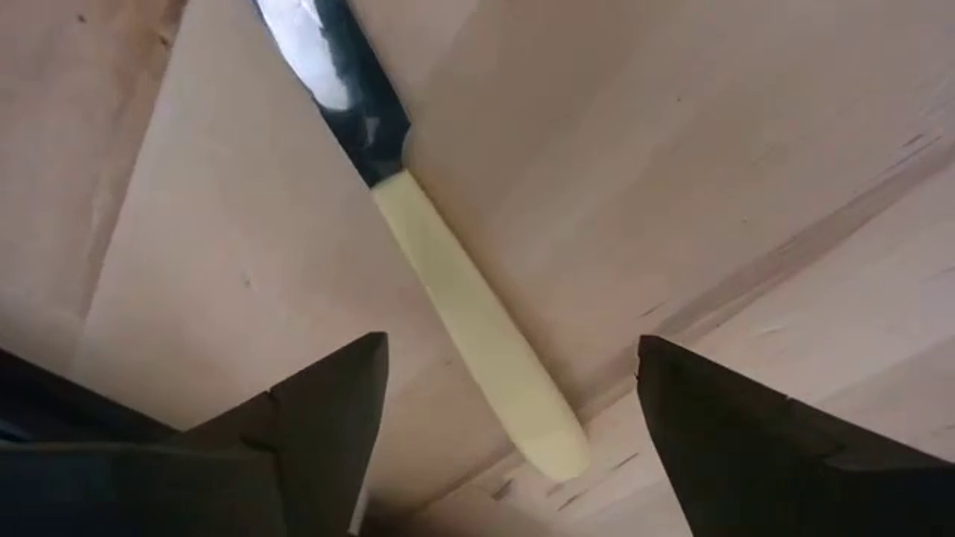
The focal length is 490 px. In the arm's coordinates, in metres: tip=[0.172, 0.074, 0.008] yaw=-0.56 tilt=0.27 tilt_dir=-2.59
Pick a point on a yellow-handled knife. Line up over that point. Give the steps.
Yellow-handled knife: at (470, 328)
Where the gripper would land: (524, 295)
Gap right in the picture ≈ -0.013 m
Gap up in the picture ≈ -0.008 m
Picture right, in the arm's axes = (cos(yaw), sin(yaw)) = (cos(-0.56), sin(-0.56)) = (0.847, -0.531)
Picture up, in the arm's axes = (-sin(yaw), cos(yaw)) = (0.531, 0.847)
Move = gap right × picture right + gap up × picture up = -0.013 × (0.847, -0.531) + (-0.008) × (0.531, 0.847) = (-0.015, 0.000) m
New position = tip + move = (0.172, 0.074) + (-0.015, 0.000) = (0.157, 0.074) m
Distance to move = √((-0.015)² + 0.000²) = 0.015 m
Already lined up (within 0.02 m)? 0.015 < 0.02, so yes
